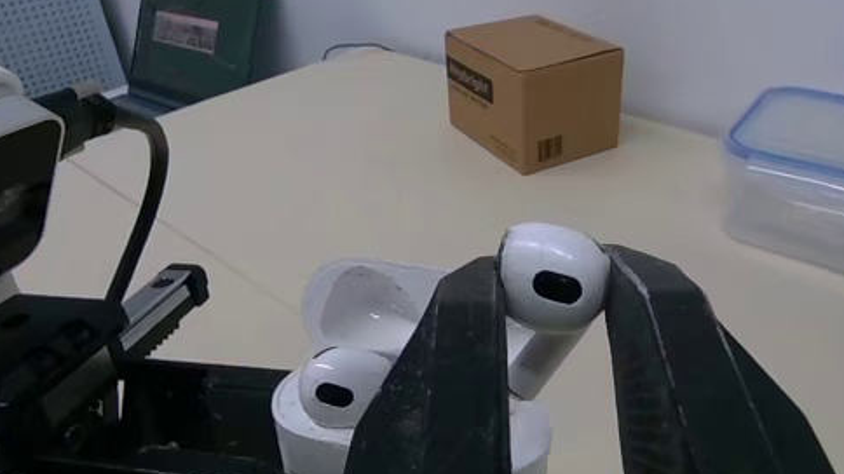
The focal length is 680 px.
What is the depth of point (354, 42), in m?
0.900
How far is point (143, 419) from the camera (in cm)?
15.0
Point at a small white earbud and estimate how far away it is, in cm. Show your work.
Pixel: (340, 379)
Edges: (318, 424), (355, 351)
Size in the image = √((355 - 318)² + (424 - 351)²) = 82 px
Real size ≈ 1.4 cm
Depth = focal length · real size / size in the image = 680 · 1.4 / 82 = 11.6 cm
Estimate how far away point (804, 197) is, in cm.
43.1
